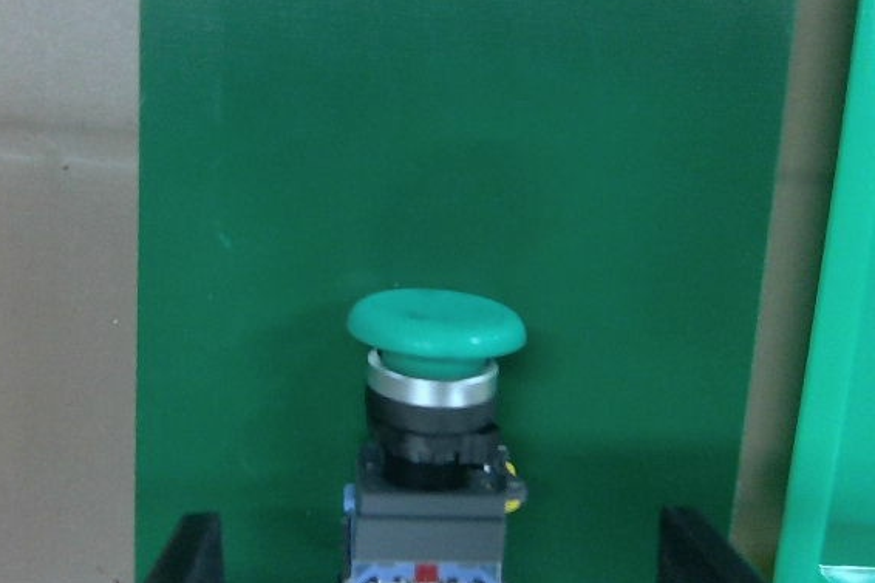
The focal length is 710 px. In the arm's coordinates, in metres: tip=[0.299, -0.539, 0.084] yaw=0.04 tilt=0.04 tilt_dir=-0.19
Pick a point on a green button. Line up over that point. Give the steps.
Green button: at (430, 333)
Spot straight below the gripper: (437, 531)
Error right in the picture ~ -0.002 m
Error up in the picture ~ 0.047 m
Picture right, in the arm's axes = (cos(yaw), sin(yaw)) = (cos(0.04), sin(0.04)) = (0.999, 0.040)
Picture up, in the arm's axes = (-sin(yaw), cos(yaw)) = (-0.040, 0.999)
Move = error right * picture right + error up * picture up = -0.002 * (0.999, 0.040) + 0.047 * (-0.040, 0.999) = (-0.004, 0.047) m
Goal = tip + move = (0.299, -0.539) + (-0.004, 0.047) = (0.295, -0.492) m
Distance to move = sqrt((-0.004)**2 + 0.047**2) = 0.047 m
Already lined up (within 0.02 m)? 0.047 >= 0.02, so no
